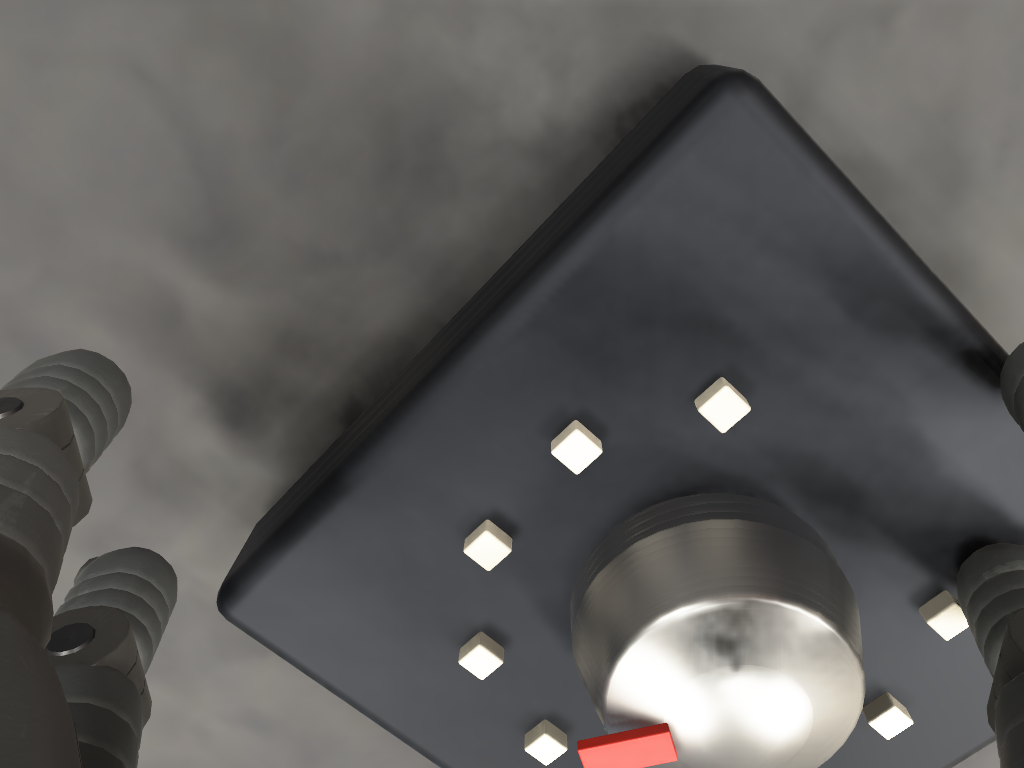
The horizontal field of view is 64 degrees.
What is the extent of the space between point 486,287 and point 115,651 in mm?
81

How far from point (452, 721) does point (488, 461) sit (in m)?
0.057

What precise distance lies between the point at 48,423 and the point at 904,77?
14.1 centimetres

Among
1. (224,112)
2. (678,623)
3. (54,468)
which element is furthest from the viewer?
(224,112)

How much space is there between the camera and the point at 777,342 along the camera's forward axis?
127 mm

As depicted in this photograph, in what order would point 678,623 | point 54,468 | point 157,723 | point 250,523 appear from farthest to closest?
point 157,723 > point 250,523 > point 678,623 > point 54,468

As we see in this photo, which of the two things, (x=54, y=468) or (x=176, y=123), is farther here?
(x=176, y=123)

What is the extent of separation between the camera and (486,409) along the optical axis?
13.3 centimetres

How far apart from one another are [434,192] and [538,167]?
0.063 feet

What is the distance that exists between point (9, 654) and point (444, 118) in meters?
0.108

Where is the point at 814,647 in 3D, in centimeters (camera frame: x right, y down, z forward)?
(4.4, 3.8, 12.0)

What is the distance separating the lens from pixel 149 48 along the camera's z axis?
0.141 metres

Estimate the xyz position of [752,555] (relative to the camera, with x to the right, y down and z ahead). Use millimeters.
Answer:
(36, 26, 125)

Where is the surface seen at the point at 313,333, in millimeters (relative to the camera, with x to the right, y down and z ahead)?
(-39, -10, 161)

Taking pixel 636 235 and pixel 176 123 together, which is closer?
pixel 636 235

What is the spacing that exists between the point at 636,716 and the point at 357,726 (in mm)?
99

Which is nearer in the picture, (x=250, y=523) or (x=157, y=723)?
(x=250, y=523)

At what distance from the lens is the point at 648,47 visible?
0.455 ft

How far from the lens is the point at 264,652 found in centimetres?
19.2

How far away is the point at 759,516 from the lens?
13.2 centimetres

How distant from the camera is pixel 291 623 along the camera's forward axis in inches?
5.94

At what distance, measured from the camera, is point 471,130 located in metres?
0.145

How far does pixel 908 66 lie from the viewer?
13.9 centimetres
